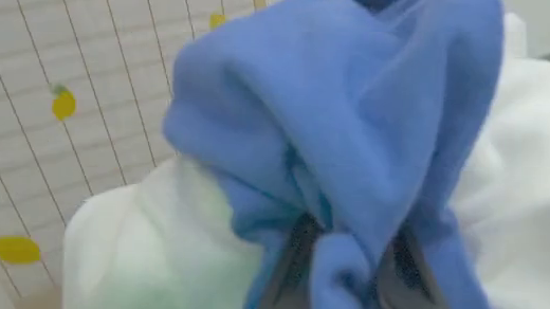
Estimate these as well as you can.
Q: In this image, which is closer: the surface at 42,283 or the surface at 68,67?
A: The surface at 68,67
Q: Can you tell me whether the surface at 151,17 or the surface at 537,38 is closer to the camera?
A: The surface at 151,17
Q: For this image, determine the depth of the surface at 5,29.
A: 660 mm
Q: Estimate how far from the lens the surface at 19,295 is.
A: 823 mm
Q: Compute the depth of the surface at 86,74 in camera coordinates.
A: 722 mm
